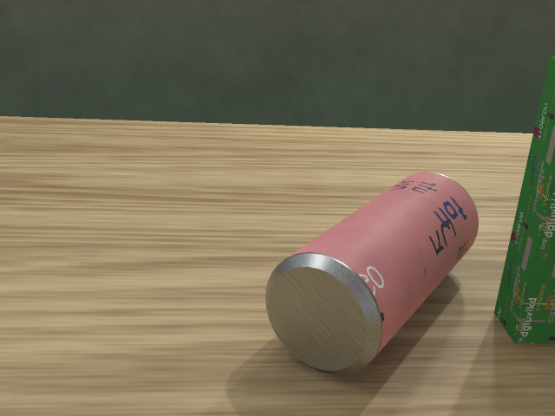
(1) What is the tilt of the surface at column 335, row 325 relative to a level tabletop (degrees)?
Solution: 90
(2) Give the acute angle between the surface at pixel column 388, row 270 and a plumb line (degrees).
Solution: 44
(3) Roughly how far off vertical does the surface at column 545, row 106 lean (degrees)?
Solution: 0
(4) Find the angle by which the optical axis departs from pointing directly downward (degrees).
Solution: 67
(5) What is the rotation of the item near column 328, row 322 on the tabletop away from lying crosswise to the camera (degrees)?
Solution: 57
